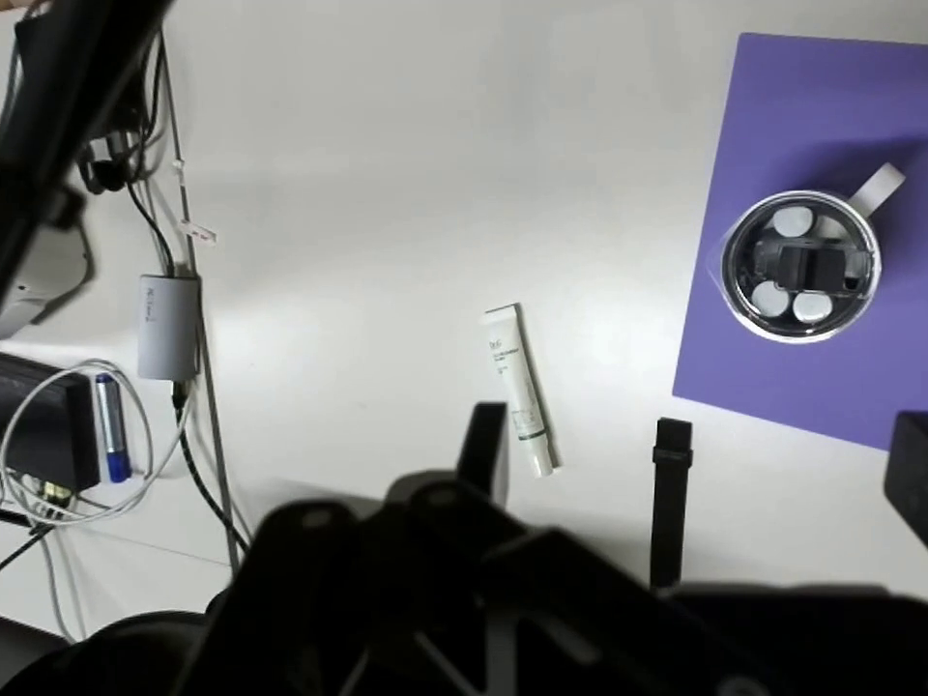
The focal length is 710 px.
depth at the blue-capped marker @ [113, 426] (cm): 79
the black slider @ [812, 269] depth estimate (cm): 39
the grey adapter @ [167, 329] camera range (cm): 70
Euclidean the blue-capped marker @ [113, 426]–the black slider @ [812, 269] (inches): 30
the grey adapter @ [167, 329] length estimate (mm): 105
